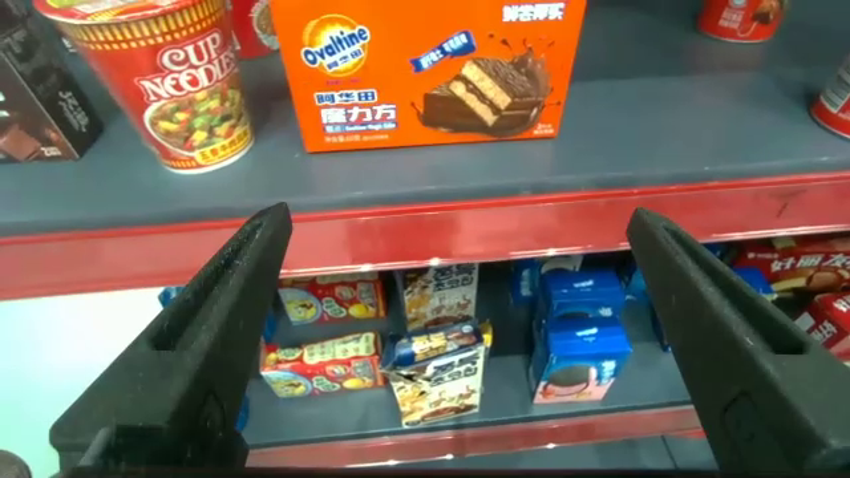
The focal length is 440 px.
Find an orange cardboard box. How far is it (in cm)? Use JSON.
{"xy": [438, 72], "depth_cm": 26.4}
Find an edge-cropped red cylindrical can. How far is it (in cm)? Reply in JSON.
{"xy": [830, 108], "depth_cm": 30.5}
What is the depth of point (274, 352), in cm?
56.7
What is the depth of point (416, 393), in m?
0.52
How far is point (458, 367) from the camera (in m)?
0.50
